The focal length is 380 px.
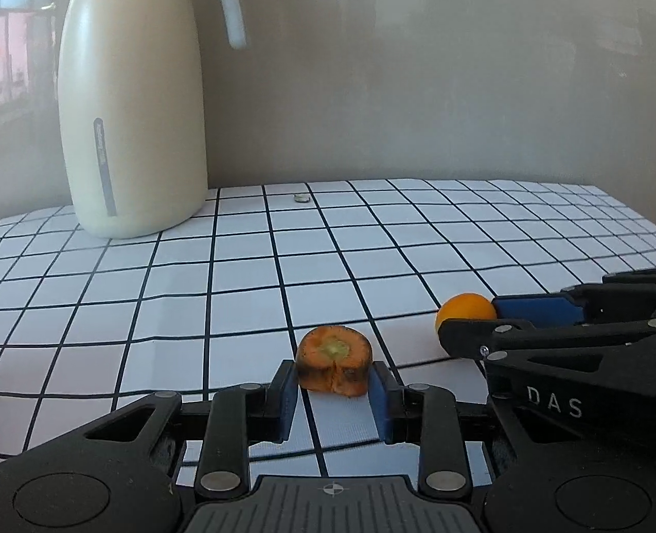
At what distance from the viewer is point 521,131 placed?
0.461 metres

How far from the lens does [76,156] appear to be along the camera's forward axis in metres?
0.257

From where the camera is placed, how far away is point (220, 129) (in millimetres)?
386

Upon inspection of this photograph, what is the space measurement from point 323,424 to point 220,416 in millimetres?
89

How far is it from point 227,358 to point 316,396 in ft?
0.172

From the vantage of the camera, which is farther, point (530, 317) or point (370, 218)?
point (370, 218)

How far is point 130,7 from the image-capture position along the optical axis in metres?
0.212

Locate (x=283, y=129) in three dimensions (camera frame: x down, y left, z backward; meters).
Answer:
(-0.151, 0.049, -0.403)

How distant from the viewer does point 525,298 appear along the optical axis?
0.180m

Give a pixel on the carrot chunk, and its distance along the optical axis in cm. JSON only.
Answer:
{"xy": [335, 358], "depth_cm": 15.0}

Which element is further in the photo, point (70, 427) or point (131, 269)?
point (131, 269)

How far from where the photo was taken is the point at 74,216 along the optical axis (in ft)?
1.108

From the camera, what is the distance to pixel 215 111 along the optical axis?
14.76 inches

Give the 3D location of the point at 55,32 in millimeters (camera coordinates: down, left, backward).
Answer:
(-256, 296, -278)

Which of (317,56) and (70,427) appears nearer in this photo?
(70,427)

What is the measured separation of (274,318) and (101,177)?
18.4 centimetres

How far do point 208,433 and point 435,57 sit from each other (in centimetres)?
45.0

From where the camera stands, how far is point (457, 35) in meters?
0.381
